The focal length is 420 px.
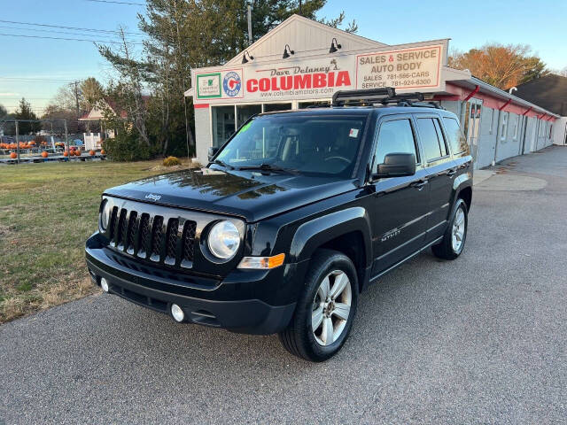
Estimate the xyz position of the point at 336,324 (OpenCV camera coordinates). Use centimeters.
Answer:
(42, 89, 336)

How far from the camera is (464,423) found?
2539 mm

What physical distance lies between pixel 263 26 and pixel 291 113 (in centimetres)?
2643

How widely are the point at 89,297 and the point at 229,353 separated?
6.32 feet

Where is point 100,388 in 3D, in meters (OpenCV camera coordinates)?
(-1.25, 1.20, 2.87)

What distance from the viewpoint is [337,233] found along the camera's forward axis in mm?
3119

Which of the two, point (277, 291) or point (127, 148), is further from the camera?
point (127, 148)

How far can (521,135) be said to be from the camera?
89.3ft

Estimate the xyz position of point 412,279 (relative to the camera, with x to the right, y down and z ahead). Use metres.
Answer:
(1.53, 0.79, 4.99)

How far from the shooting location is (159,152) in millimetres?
25609

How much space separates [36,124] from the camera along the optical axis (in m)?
52.4

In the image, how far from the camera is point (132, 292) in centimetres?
301

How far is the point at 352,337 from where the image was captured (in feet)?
11.8

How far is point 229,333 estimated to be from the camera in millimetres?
3646

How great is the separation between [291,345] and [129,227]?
1.48m

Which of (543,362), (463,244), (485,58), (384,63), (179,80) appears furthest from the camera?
(485,58)

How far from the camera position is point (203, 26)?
2306 centimetres

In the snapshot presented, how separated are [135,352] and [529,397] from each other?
283cm

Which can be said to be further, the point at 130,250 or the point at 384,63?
the point at 384,63

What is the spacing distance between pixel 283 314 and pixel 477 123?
15.7m

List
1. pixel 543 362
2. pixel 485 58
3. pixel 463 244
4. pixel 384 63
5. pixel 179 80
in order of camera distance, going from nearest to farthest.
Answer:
pixel 543 362
pixel 463 244
pixel 384 63
pixel 179 80
pixel 485 58

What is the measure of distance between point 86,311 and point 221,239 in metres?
2.15

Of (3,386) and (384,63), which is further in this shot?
(384,63)
